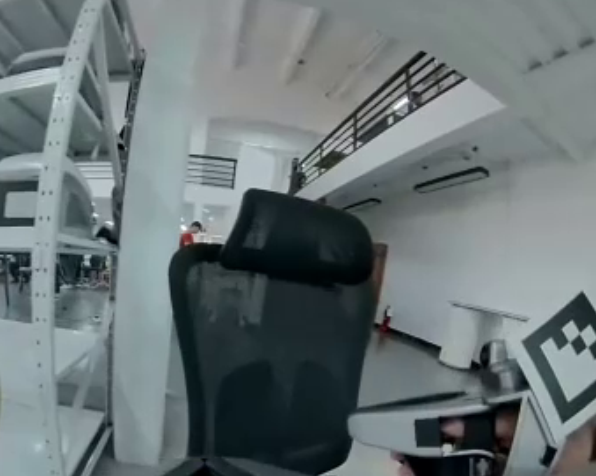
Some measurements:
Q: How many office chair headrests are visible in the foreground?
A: One
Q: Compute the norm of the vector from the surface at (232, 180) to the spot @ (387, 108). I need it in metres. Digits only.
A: 3.69
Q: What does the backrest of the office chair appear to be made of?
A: Black mesh fabric
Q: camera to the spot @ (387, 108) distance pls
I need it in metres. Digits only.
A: 4.01
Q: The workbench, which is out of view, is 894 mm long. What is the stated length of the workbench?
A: The stated length of the workbench is 894 mm.
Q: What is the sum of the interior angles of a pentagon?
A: The interior angles of a pentagon sum to 540 degrees.
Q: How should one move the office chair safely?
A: Grip the frame of the backrest firmly with both hands and push it slowly across a clear floor.
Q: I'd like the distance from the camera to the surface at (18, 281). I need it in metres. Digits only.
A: 2.64
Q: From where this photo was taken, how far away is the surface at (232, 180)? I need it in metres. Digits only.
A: 6.38
